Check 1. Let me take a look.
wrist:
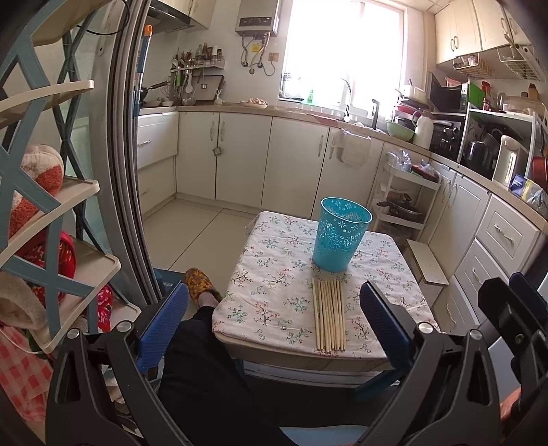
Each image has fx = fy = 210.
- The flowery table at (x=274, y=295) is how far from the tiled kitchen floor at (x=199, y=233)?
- 99.5 cm
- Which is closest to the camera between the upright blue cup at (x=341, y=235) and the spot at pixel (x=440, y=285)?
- the upright blue cup at (x=341, y=235)
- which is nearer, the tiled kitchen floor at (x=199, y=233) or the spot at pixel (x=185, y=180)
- the tiled kitchen floor at (x=199, y=233)
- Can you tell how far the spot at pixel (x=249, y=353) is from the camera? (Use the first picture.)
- 33.5 cm
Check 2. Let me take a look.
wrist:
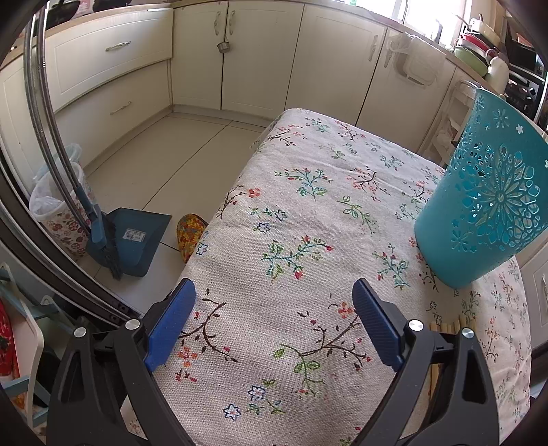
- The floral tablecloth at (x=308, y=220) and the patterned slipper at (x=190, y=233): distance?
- 43.4 cm
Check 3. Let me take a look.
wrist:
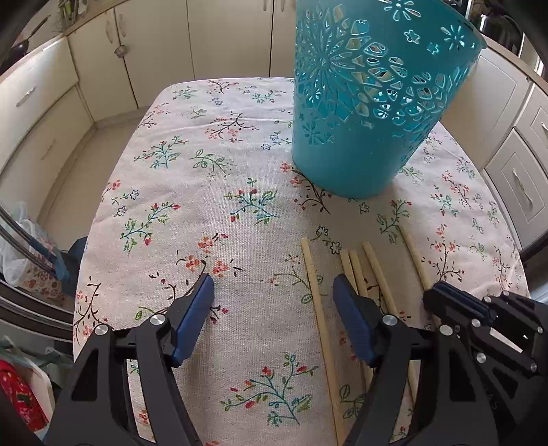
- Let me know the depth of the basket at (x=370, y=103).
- 8.7 cm
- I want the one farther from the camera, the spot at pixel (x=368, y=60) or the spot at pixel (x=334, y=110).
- the spot at pixel (x=334, y=110)
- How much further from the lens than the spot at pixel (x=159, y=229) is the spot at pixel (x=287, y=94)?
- 11.2 cm
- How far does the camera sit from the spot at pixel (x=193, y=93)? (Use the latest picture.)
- 23.9 cm
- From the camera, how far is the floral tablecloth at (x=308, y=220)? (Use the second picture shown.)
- 16.6 cm
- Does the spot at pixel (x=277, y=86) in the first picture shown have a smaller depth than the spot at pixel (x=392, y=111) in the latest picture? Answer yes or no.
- no
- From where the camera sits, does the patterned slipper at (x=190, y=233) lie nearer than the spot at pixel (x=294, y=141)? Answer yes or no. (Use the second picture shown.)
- no
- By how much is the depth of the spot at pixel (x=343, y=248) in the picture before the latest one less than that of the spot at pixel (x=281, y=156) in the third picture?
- 2.9 cm
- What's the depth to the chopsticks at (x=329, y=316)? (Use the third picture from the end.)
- 38.7 cm
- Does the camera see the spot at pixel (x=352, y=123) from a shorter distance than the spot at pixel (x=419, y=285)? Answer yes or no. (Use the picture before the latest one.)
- no
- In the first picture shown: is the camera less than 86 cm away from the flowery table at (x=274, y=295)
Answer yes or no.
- yes
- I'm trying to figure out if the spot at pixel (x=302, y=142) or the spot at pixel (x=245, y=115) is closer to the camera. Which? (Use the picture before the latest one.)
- the spot at pixel (x=302, y=142)
